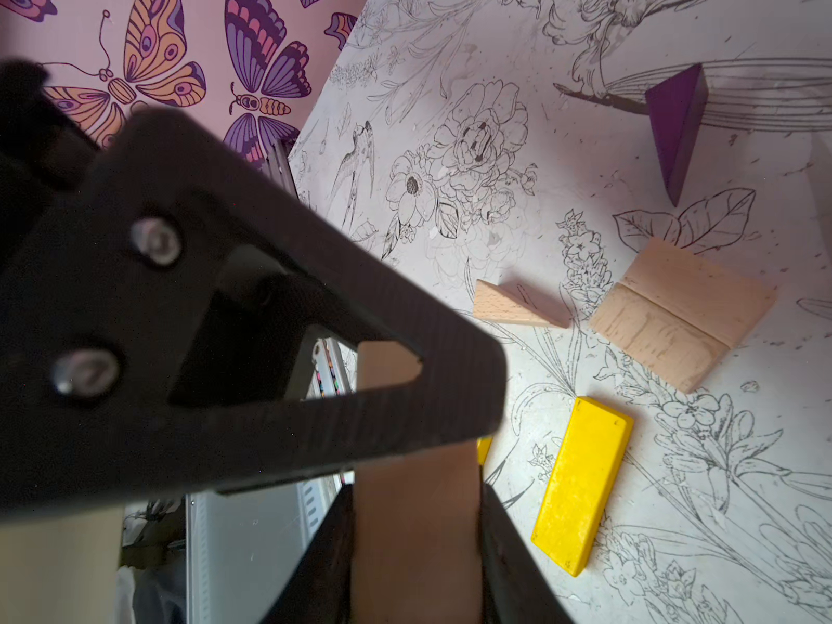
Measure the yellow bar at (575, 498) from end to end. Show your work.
Physical size: about 9.2 cm
Edge pixels: (555, 561), (606, 406)
Size in the image = sqrt((606 - 555)^2 + (561 - 406)^2) = 163 px
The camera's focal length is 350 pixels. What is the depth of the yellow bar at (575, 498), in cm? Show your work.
Depth = focal length * physical size / size in the image = 350 * 9.2 / 163 = 19.8 cm
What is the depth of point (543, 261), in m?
0.26
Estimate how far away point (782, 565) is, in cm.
15.7
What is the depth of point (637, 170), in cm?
22.3
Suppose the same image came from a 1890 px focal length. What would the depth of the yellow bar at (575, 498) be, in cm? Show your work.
Depth = focal length * physical size / size in the image = 1890 * 9.2 / 163 = 106.7 cm
